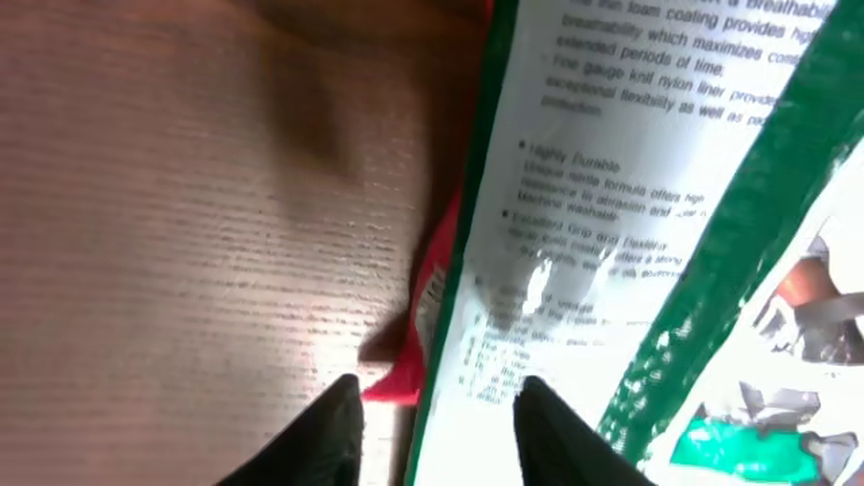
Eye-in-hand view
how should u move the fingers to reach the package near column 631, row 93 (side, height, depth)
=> right: 4.2 centimetres / up: 6.0 centimetres / forward: 2.6 centimetres
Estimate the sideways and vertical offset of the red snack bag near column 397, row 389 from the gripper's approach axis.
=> left: 1.2 centimetres / down: 4.1 centimetres
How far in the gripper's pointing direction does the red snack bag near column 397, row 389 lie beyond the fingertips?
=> roughly 4.5 centimetres
